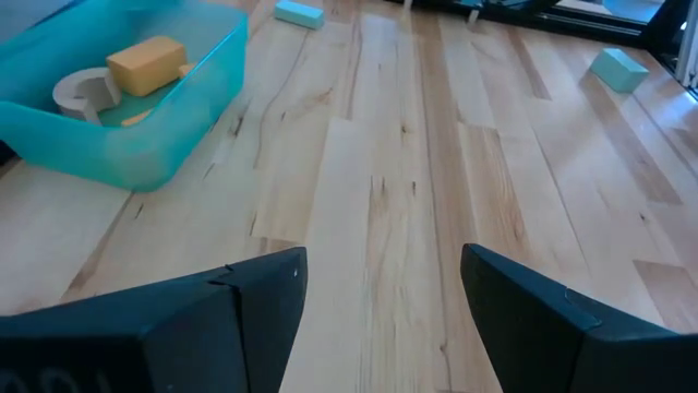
Looking at this photo directly, which side of the picture is the tan block at (144, 66) on, right or left?
Left
If this image were projected onto a see-through screen, is the translucent glossy teal plastic bin at (129, 157) on the left or right for viewers behind the screen?
Right
If the photo were rotated a quarter turn clockwise, would the tan block at (144, 66) end up nearer the bottom or top?
Top
